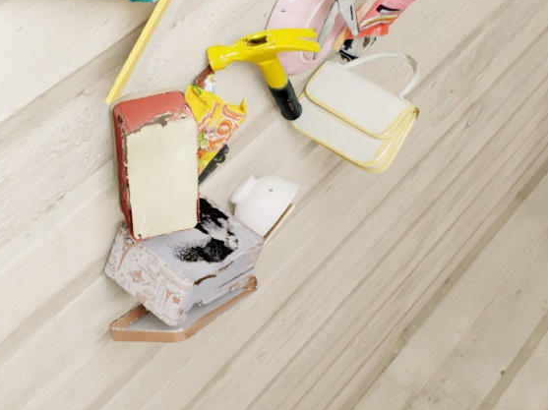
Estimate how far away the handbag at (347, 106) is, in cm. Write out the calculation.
Endpoints: (404, 54), (346, 161)
Actual size ≈ 17.9 cm
Size in pixels = √((404 - 346)² + (161 - 54)²) = 122 px
Focal length ≈ 900 px
Depth = focal length · actual size / size in pixels = 900 · 17.9 / 122 = 132.0 cm
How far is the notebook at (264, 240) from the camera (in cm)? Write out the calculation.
Endpoints: (288, 203), (248, 290)
Actual size ≈ 14.5 cm
Size in pixels = √((288 - 248)² + (290 - 203)²) = 96 px
Depth = focal length · actual size / size in pixels = 900 · 14.5 / 96 = 135.9 cm
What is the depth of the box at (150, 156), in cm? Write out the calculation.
Endpoints: (153, 94), (165, 234)
Actual size ≈ 15.6 cm
Size in pixels = √((165 - 153)² + (234 - 94)²) = 141 px
Depth = focal length · actual size / size in pixels = 900 · 15.6 / 141 = 99.6 cm
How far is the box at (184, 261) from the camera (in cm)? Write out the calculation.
Endpoints: (104, 269), (254, 269)
Actual size ≈ 19.7 cm
Size in pixels = 254 - 104 = 150 px
Depth = focal length · actual size / size in pixels = 900 · 19.7 / 150 = 118.2 cm
